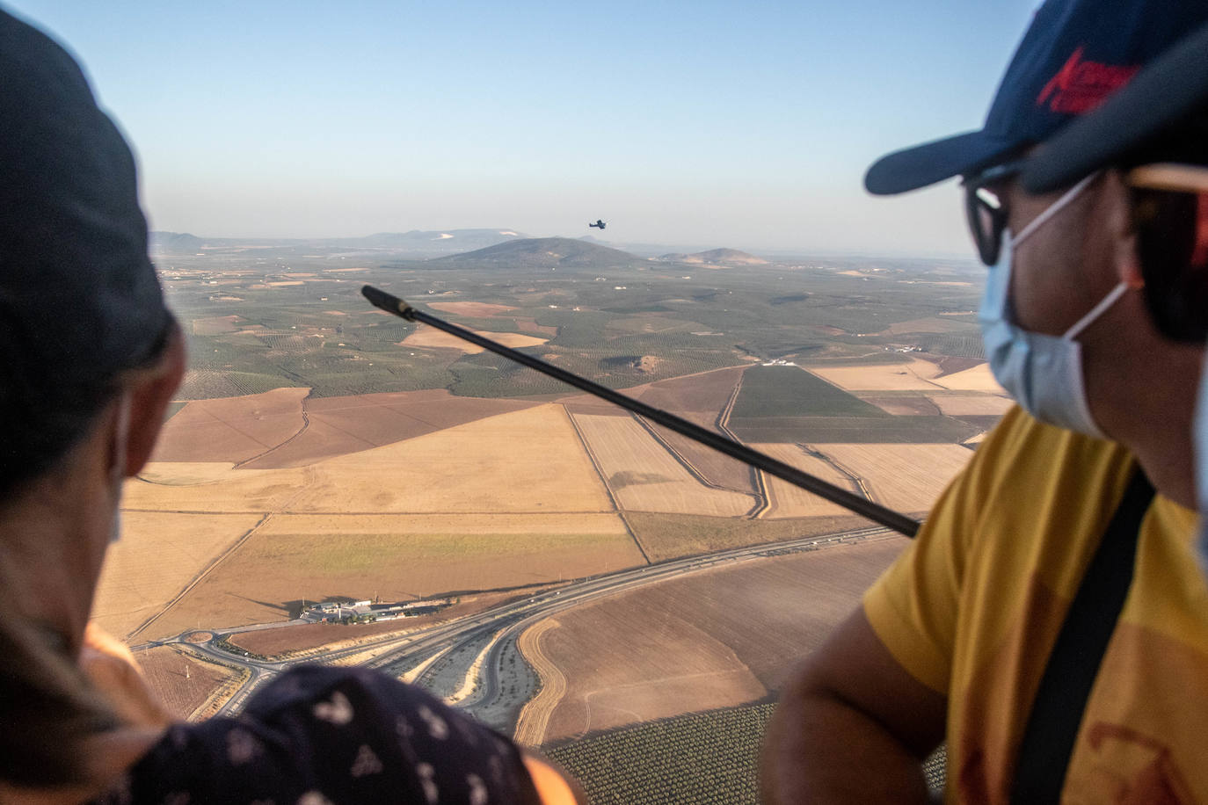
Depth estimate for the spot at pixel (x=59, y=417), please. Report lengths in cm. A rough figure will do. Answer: Somewhere near 49 cm.
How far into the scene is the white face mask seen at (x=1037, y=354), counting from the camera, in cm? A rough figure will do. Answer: Approximately 61 cm.
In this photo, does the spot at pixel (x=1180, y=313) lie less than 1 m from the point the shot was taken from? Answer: yes
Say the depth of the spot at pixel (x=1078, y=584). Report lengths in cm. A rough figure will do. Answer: Maybe 60 cm.
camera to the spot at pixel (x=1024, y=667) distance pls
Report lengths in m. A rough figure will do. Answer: 0.60 m from the camera.
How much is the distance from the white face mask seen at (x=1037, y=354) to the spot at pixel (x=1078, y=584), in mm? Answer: It's about 170 mm.
